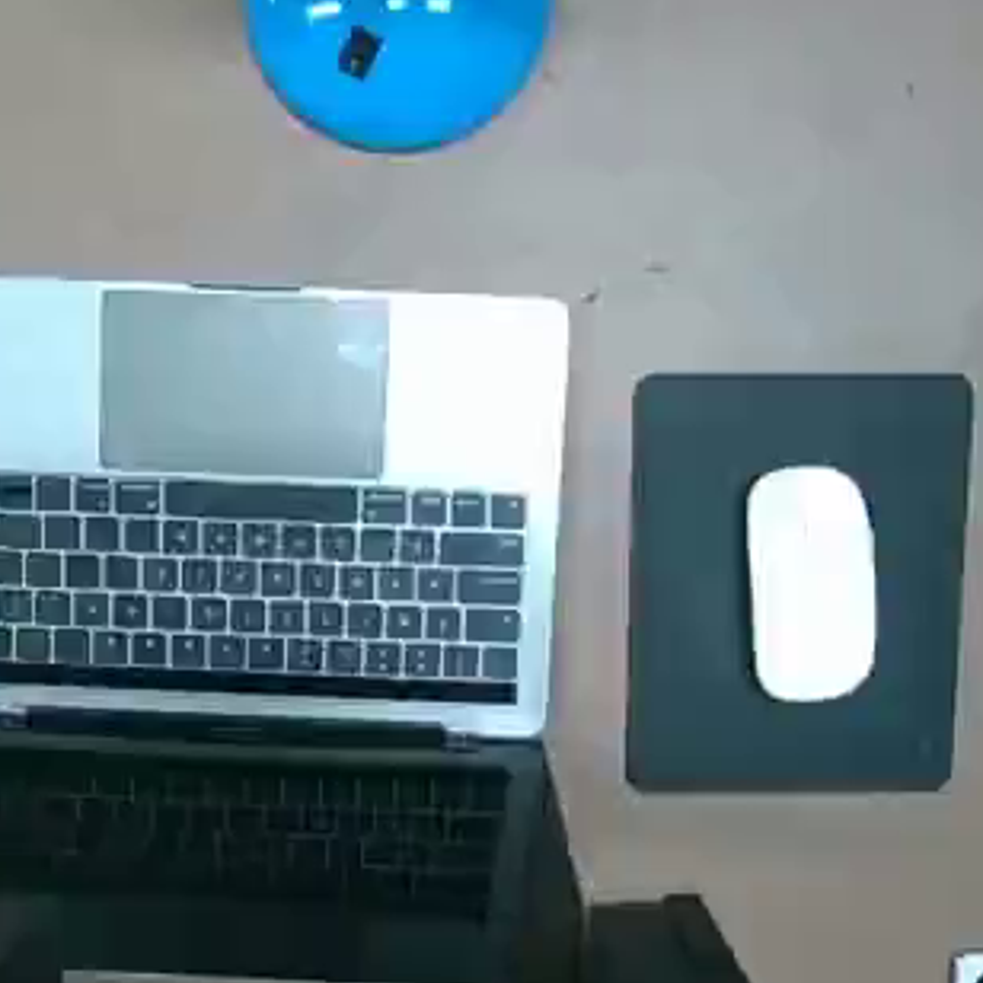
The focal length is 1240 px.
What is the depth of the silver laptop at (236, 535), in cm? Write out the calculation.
Real size: about 20.5 cm
Endpoints: (229, 712), (247, 288)
Apparent size = sqrt((247 - 229)^2 + (712 - 288)^2) = 424 px
Distance from the camera = focal length * real size / apparent size = 1240 * 20.5 / 424 = 60.0 cm
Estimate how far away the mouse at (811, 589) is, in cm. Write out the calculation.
Real size: about 11.2 cm
Endpoints: (806, 466), (817, 699)
Apparent size = sqrt((817 - 806)^2 + (699 - 466)^2) = 233 px
Distance from the camera = focal length * real size / apparent size = 1240 * 11.2 / 233 = 59.6 cm
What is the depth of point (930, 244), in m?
0.581
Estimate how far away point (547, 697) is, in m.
0.607
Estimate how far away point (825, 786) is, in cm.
61.6
